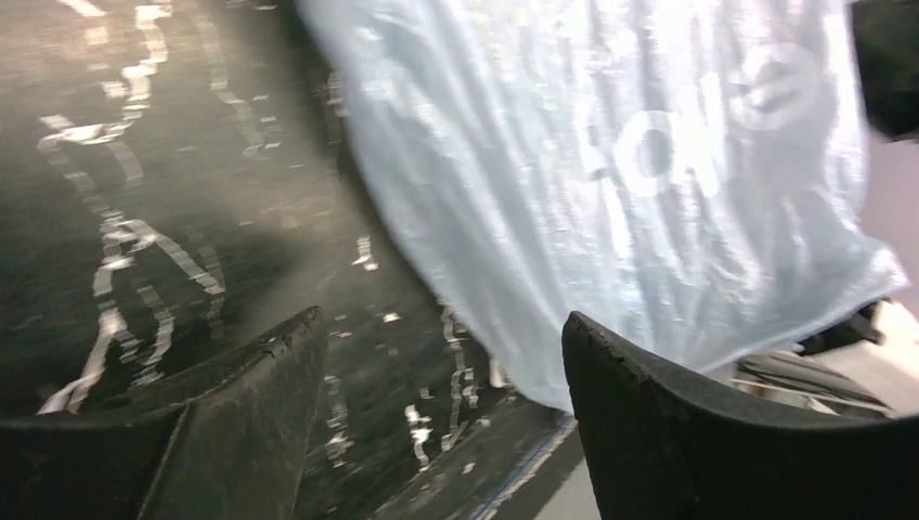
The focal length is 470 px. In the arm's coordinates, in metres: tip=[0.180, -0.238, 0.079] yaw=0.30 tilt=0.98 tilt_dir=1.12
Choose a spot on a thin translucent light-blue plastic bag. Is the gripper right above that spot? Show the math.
Thin translucent light-blue plastic bag: pixel (607, 146)
Spot straight below the gripper: (327, 280)
Gap right in the image ≈ 0.105 m
Gap up in the image ≈ 0.055 m
Image right, in the arm's axes = (cos(yaw), sin(yaw)) = (cos(0.30), sin(0.30)) = (0.955, 0.296)
Image up, in the arm's axes = (-sin(yaw), cos(yaw)) = (-0.296, 0.955)
Move = gap right × image right + gap up × image up = 0.105 × (0.955, 0.296) + 0.055 × (-0.296, 0.955) = (0.084, 0.084) m
Goal = tip + move = (0.180, -0.238) + (0.084, 0.084) = (0.264, -0.154) m
Length of the move = √(0.084² + 0.084²) = 0.119 m
Lined up (within 0.02 m)? 0.119 ≥ 0.02, so no
